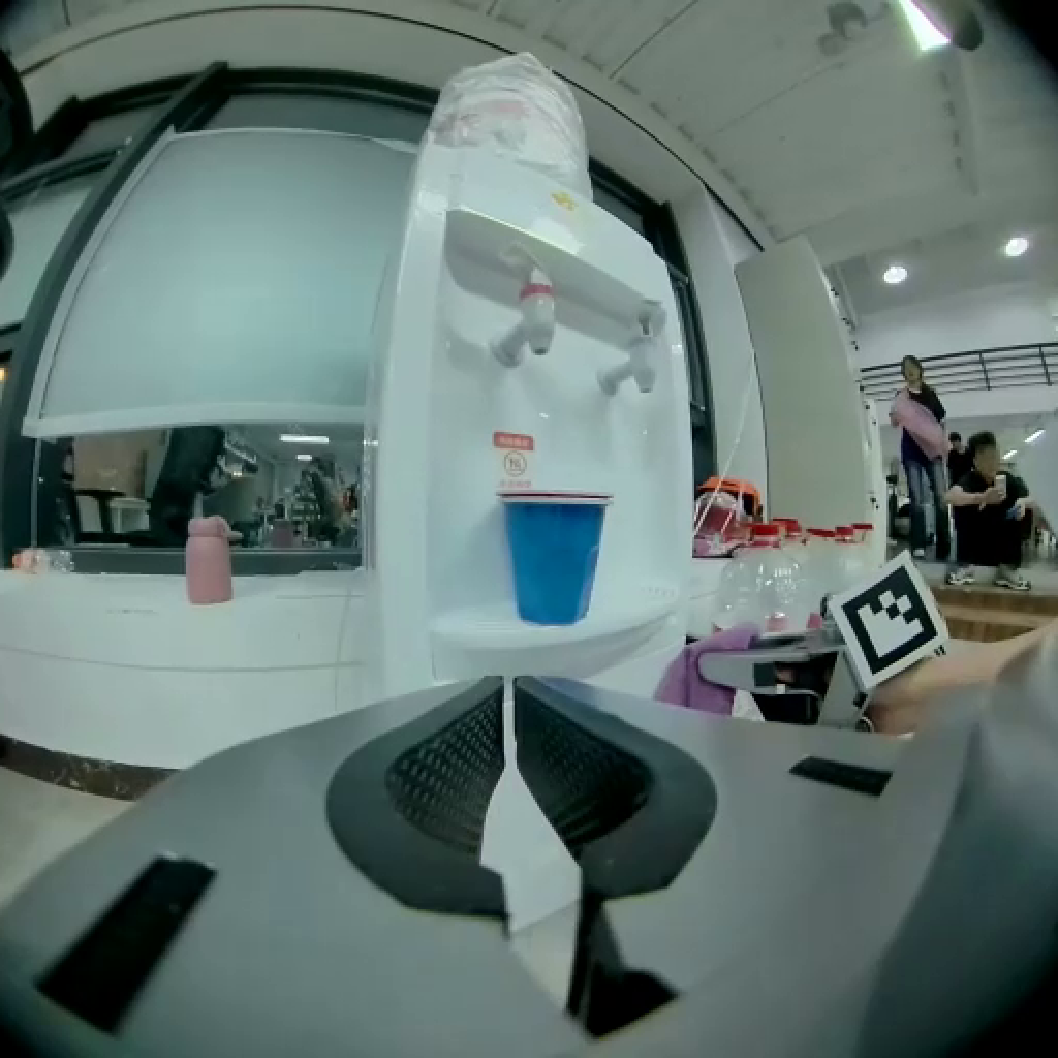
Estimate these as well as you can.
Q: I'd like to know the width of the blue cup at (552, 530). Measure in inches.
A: Roughly 2.0 in.
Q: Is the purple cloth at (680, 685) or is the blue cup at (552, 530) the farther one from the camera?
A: I think the purple cloth.
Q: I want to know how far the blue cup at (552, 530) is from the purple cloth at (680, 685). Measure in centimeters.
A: The distance is about 21.6 cm.
